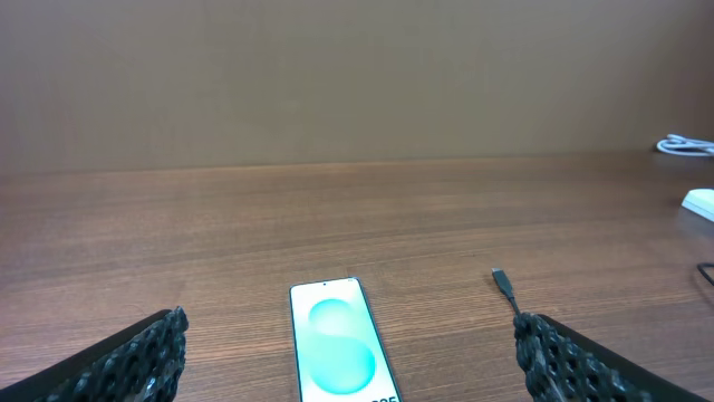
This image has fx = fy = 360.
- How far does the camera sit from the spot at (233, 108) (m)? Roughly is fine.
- 0.55 m
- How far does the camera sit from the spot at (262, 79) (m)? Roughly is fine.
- 0.54 m
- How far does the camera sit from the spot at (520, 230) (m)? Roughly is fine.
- 0.46 m
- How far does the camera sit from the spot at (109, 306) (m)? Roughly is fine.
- 0.33 m
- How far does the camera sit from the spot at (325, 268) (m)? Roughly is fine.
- 0.38 m
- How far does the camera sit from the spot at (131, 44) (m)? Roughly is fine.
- 0.48 m
